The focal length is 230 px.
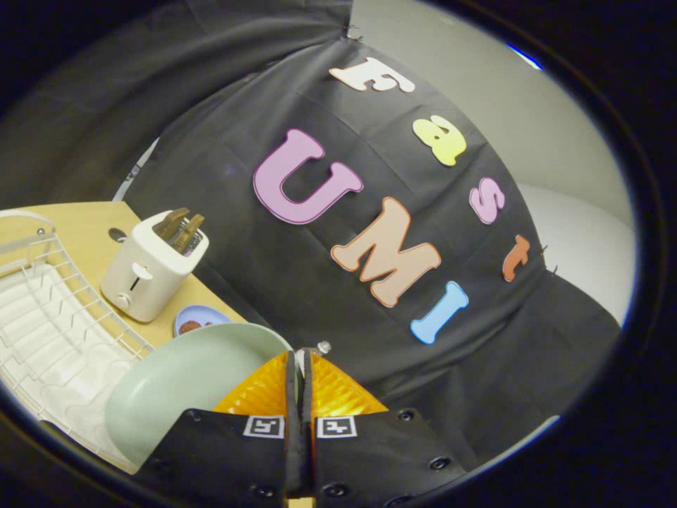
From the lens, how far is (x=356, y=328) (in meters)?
0.802

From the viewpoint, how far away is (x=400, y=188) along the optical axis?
76.6 centimetres

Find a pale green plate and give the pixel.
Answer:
(185,384)

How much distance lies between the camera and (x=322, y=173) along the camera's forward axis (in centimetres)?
71.3

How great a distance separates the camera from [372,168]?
740 mm

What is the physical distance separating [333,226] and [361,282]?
237mm

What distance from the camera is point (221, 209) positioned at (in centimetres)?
66.8

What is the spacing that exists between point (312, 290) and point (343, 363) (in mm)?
376

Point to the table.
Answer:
(87,225)

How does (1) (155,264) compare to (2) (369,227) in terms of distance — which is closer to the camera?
(1) (155,264)

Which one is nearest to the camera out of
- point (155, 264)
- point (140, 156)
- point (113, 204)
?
point (155, 264)

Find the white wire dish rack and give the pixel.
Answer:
(37, 317)

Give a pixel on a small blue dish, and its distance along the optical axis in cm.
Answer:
[201,317], 45.3 cm

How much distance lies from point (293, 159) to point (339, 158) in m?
0.154

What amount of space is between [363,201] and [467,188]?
479 millimetres

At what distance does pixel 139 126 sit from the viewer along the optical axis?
16.44 inches

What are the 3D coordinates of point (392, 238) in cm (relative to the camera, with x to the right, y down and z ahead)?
(18.7, -6.3, 78.0)

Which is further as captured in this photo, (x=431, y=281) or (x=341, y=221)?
(x=431, y=281)

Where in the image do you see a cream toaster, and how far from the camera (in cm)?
(154, 264), 27.3 cm

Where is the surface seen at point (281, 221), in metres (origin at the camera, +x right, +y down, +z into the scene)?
(-0.177, -0.121, 0.709)

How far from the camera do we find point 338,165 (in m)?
0.716

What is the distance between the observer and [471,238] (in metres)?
0.848
